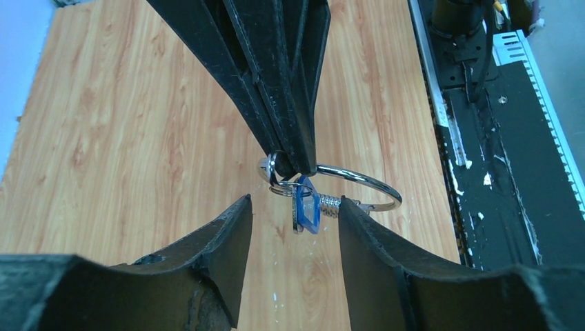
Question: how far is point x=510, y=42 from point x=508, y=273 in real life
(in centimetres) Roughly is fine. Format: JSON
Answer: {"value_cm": 48}

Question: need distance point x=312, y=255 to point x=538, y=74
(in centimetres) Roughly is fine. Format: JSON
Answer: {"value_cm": 36}

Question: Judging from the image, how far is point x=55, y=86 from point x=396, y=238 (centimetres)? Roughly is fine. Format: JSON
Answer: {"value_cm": 70}

